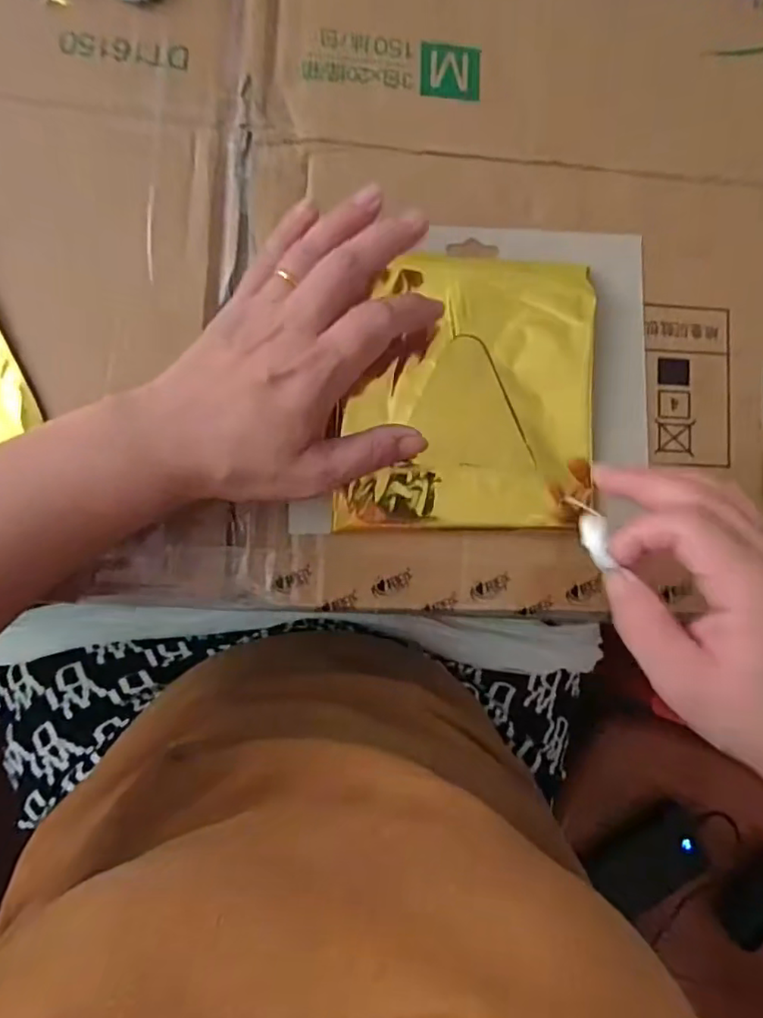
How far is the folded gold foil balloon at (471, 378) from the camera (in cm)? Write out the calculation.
Endpoints: (458, 255), (458, 529)
Actual size ≈ 14.2 cm
Size in the image = 529 − 255 = 274 px
Focal length ≈ 600 px
Distance from the camera = focal length × actual size ÷ size in the image = 600 × 14.2 ÷ 274 = 31.1 cm
